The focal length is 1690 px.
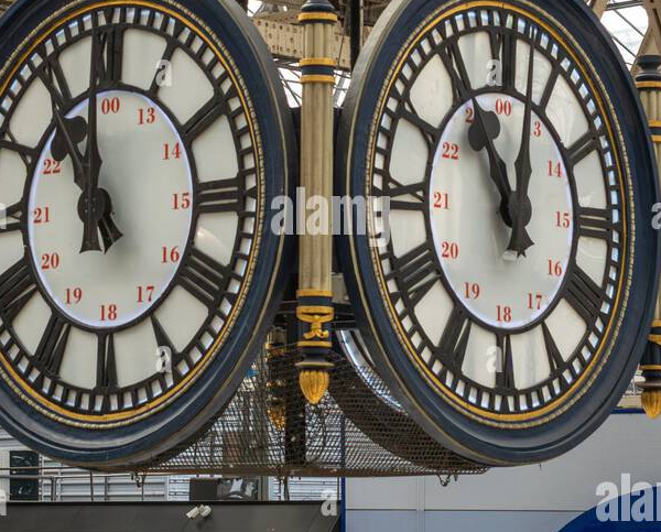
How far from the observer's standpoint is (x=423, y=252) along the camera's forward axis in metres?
4.04

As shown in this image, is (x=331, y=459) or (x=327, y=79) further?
(x=331, y=459)

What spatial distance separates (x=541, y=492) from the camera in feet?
56.1

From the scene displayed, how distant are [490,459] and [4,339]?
1267mm

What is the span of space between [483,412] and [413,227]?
1.56 ft

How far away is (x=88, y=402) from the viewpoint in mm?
4089

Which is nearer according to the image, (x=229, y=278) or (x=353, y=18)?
(x=229, y=278)

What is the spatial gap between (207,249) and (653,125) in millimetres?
1418

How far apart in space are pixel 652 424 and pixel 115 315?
13317 mm

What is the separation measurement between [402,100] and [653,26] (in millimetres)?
16369

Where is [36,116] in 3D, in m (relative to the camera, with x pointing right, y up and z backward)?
(-0.75, 0.38, -4.33)

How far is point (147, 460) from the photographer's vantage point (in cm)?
408

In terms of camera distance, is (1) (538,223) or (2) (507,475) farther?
(2) (507,475)

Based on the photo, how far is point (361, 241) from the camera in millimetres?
3861

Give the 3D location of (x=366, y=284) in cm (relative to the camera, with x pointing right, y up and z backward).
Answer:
(8, -4, -386)

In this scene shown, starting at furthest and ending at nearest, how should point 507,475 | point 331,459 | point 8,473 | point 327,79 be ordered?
point 8,473
point 507,475
point 331,459
point 327,79

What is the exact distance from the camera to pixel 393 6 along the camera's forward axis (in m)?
4.04

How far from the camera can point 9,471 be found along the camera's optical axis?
21.0m

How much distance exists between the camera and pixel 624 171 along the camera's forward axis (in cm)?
454

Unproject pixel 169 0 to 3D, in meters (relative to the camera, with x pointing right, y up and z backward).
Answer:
(-0.39, 0.64, -4.10)

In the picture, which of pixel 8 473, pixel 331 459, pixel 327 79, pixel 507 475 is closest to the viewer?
pixel 327 79

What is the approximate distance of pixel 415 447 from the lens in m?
4.44

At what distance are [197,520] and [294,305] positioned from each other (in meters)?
14.1
